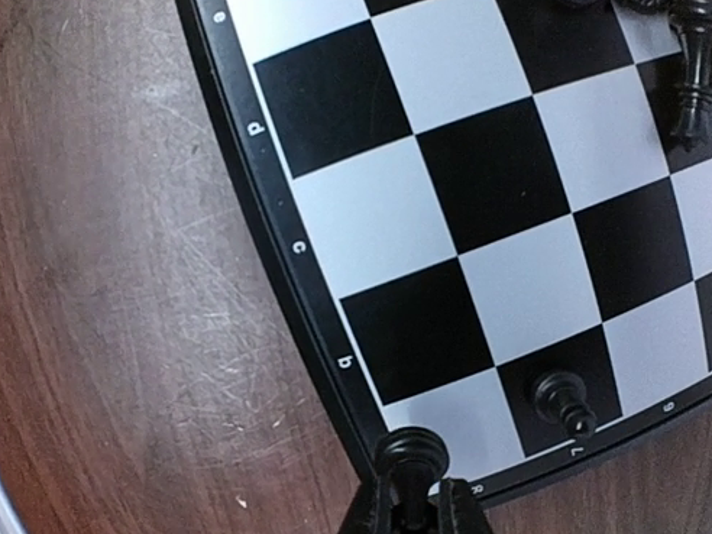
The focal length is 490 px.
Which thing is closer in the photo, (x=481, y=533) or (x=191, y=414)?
(x=481, y=533)

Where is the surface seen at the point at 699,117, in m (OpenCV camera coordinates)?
(0.086, -0.037, 0.098)

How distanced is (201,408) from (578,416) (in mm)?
112

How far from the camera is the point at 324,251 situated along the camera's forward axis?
0.398ft

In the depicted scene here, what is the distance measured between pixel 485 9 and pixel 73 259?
14.4cm

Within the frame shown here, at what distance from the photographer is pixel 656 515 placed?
14.8 centimetres

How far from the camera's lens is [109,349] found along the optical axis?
0.488 ft

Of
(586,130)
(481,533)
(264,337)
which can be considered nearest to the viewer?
(481,533)

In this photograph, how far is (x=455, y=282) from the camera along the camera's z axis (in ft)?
0.40

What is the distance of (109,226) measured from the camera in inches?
5.57

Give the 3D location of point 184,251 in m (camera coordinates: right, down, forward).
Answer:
(-0.051, -0.004, 0.141)

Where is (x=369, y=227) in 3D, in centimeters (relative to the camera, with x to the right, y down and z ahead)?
(0.3, -0.9, 11.9)

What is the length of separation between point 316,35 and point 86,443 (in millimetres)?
159

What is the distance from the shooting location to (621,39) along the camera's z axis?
106 mm

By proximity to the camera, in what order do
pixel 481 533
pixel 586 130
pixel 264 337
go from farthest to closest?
pixel 264 337
pixel 586 130
pixel 481 533

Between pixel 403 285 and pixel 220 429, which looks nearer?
pixel 403 285

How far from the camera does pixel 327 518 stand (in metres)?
0.15

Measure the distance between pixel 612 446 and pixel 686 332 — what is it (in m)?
0.04

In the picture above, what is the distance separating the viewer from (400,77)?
0.11 meters

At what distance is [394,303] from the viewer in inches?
4.82

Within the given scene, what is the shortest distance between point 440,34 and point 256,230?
2.64 inches

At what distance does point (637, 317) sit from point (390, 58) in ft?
0.31

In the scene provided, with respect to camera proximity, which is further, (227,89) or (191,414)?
(191,414)
